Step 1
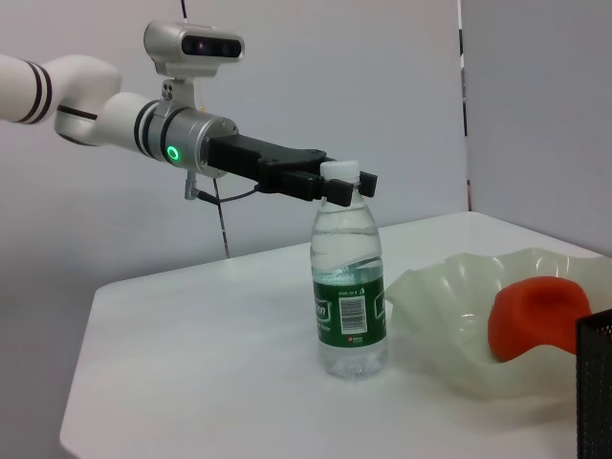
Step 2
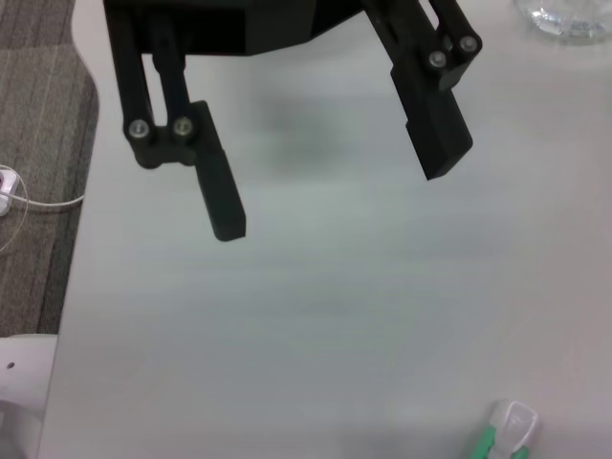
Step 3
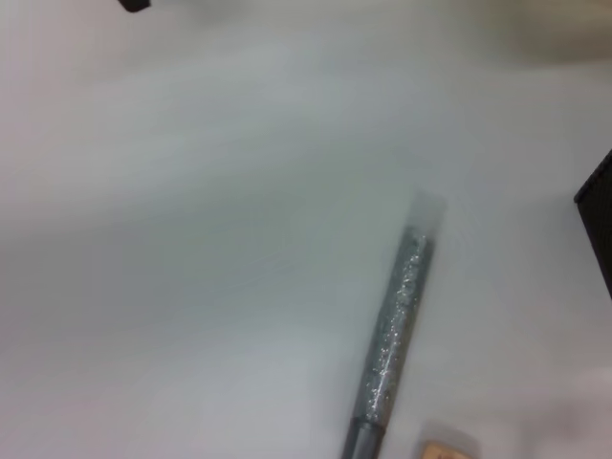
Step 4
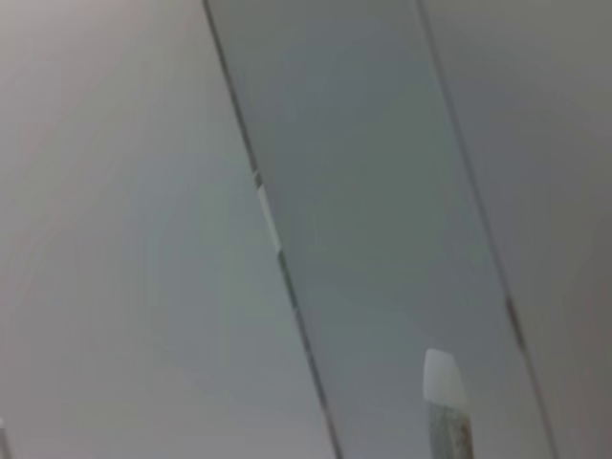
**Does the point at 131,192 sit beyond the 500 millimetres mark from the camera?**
yes

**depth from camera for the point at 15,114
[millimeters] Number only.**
738

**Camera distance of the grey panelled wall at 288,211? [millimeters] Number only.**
812

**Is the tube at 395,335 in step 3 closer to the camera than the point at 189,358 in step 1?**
yes

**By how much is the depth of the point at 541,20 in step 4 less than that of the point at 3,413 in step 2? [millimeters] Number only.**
159

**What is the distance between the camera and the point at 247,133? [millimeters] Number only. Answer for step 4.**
855

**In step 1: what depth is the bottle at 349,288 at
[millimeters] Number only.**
459

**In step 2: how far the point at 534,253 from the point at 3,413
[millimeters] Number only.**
567

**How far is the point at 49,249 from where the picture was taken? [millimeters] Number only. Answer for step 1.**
822

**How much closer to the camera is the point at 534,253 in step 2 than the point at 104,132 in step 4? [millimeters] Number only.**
561

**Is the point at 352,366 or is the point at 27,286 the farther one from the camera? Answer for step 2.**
point at 27,286

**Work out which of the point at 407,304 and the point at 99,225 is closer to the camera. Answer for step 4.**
point at 407,304

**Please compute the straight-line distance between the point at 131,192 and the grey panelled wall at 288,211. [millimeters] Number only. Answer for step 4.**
213

